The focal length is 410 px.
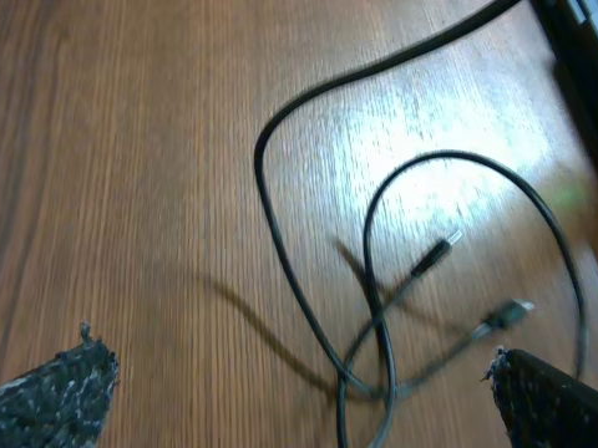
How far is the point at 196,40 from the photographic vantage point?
0.230m

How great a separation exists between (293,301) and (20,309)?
10.9cm

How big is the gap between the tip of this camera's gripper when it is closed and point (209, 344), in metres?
0.085

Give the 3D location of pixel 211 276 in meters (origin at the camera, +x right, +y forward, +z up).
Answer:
(-0.038, 0.180, -0.023)

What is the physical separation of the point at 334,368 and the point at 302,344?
1.7 centimetres

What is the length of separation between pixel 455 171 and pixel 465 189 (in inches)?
0.48

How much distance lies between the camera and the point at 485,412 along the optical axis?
175mm

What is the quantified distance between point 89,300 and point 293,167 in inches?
4.34

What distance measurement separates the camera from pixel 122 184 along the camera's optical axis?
0.190 m

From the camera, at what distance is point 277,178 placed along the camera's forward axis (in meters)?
0.204

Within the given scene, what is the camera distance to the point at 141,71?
216 millimetres

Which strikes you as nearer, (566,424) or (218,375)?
(566,424)

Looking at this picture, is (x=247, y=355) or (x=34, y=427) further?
(x=247, y=355)

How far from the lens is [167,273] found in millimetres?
177

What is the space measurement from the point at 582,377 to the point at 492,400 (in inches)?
2.01

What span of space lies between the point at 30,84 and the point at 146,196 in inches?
3.31

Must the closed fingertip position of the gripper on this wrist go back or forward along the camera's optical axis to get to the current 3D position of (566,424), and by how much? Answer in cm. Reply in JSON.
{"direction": "back", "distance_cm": 2.4}

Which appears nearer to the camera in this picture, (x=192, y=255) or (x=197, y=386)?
(x=197, y=386)

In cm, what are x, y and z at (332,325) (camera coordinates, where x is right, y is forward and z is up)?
(1.5, 18.0, -4.5)

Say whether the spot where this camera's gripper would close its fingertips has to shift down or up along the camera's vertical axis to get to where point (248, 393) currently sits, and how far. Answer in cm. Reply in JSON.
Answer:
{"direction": "down", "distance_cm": 3.5}

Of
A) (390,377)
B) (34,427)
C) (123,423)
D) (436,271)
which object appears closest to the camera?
(34,427)

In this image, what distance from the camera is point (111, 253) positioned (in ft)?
0.580

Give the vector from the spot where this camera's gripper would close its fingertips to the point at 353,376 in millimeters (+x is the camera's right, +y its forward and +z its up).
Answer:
(21, 76, -31)

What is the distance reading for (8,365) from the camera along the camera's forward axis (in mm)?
155

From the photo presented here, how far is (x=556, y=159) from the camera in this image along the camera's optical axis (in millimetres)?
240

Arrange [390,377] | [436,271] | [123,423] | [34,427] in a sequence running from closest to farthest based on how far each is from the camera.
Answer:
[34,427]
[123,423]
[390,377]
[436,271]

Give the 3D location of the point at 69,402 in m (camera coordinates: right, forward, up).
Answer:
(-0.044, 0.078, -0.034)
